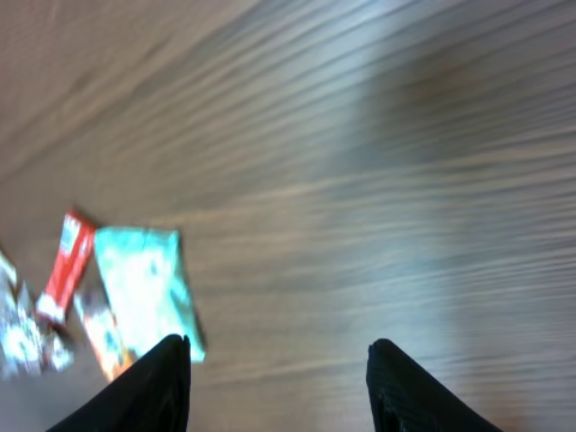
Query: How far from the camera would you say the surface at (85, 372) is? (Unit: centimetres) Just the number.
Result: 46.2
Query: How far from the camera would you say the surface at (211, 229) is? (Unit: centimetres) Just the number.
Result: 31.2
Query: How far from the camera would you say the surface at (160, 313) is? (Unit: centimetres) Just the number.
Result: 34.0
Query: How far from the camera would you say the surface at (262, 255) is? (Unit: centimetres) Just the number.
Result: 30.9
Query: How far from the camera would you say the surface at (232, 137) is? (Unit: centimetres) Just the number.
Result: 27.0
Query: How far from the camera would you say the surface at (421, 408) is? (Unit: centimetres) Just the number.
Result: 6.2
